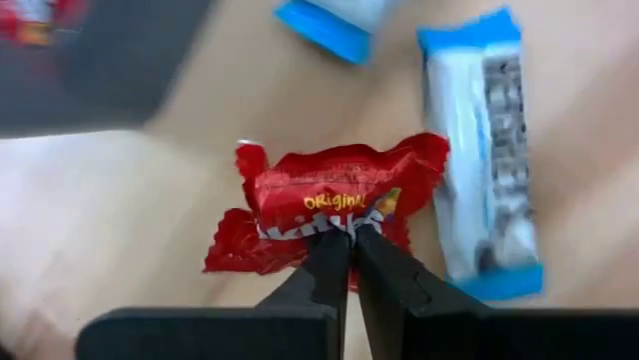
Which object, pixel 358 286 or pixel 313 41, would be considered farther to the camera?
pixel 313 41

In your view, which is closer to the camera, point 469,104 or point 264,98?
point 469,104

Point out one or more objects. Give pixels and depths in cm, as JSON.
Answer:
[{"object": "blue-and-white bar", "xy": [483, 159], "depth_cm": 9.4}, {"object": "crinkly red packet", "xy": [329, 195], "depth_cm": 9.6}]

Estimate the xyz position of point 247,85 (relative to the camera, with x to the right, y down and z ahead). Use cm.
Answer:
(-2.9, -3.8, 12.4)

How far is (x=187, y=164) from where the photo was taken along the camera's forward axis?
0.135 metres

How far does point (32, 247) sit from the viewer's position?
0.159 meters

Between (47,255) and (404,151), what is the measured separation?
17.7 centimetres

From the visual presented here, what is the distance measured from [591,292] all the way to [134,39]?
0.582 feet

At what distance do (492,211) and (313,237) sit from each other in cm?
5.5

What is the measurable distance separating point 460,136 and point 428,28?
0.133 ft

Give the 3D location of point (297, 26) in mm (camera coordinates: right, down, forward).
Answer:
(-8, -52, 107)

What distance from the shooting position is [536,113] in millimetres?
105

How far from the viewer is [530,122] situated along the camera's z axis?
10.6 cm

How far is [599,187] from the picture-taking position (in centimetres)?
10.4

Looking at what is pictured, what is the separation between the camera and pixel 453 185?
9.7cm

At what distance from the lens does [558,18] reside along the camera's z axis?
0.100 m

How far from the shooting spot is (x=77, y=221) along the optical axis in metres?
0.151

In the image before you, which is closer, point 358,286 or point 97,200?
point 358,286
